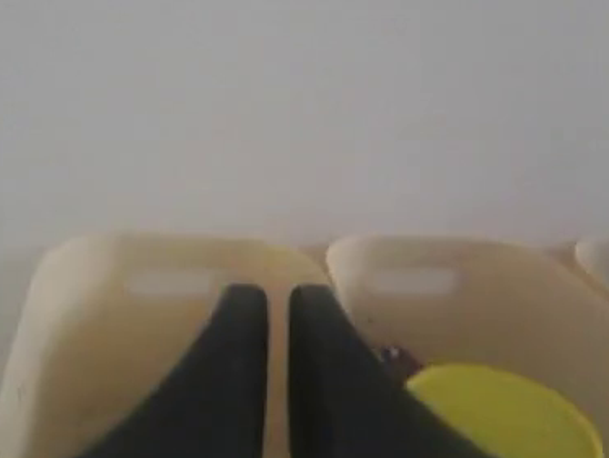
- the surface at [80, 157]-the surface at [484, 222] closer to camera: the surface at [80, 157]
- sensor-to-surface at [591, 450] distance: 0.30 m
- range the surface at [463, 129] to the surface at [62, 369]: 0.33 m
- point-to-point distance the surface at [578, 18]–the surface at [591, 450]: 0.37 m
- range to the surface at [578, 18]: 0.57 m
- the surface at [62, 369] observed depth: 0.56 m
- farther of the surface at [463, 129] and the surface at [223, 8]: the surface at [463, 129]
